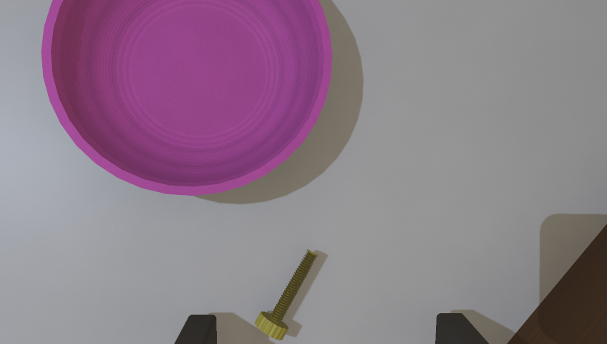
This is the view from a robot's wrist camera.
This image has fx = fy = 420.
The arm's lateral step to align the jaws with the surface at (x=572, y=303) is 9 centimetres right.
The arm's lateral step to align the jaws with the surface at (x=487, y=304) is 7 centimetres right.
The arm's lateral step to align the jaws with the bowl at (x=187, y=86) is 5 centimetres left.
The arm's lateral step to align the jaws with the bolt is 2 centimetres left.
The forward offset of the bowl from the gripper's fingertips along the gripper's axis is 2 centimetres.
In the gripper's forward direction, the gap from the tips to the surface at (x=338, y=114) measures 3 centimetres.
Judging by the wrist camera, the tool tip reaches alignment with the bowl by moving up.
